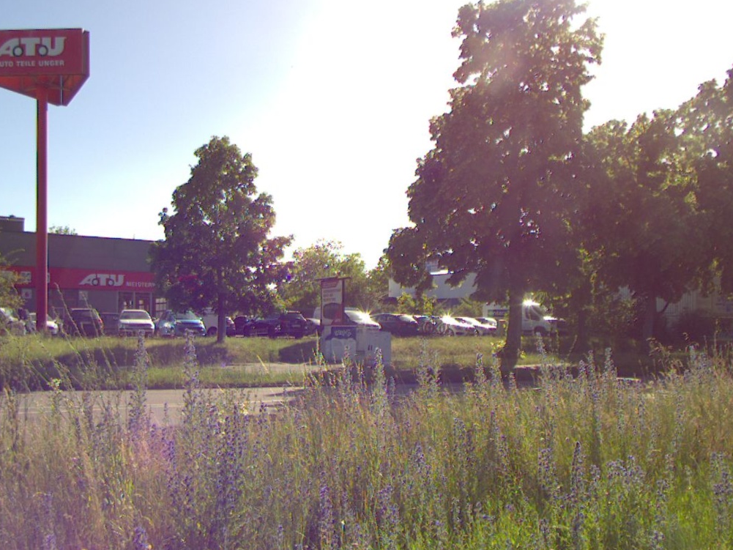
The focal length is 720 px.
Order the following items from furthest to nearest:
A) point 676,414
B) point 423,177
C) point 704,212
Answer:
point 704,212 > point 423,177 > point 676,414

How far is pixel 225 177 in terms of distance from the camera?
3103 centimetres

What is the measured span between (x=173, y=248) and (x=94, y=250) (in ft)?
94.0

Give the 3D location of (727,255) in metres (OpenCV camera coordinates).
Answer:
(18.03, -0.82, 40.16)

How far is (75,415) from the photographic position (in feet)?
13.3

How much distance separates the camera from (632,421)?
5.90 metres

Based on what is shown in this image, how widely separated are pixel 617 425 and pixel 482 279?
27284mm

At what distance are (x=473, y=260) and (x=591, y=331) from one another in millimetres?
18993

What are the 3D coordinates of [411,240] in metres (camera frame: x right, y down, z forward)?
(1.95, -1.49, 33.84)

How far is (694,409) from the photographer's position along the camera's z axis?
7686 millimetres

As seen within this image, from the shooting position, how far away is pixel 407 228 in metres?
34.8

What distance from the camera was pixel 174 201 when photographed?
31815 mm

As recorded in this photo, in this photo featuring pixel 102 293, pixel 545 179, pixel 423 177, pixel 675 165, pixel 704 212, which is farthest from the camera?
pixel 102 293

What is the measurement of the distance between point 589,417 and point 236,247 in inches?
1082

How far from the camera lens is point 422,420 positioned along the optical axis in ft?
19.5

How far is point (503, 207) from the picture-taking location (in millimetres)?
33654

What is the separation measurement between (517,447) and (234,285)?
88.4 ft

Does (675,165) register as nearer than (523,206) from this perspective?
No

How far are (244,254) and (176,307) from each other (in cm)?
389

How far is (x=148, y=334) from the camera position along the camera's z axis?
31895mm

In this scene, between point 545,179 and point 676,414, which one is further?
point 545,179

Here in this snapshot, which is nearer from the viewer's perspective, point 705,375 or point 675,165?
point 705,375

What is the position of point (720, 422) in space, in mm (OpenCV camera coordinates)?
(3199, 1321, 7152)
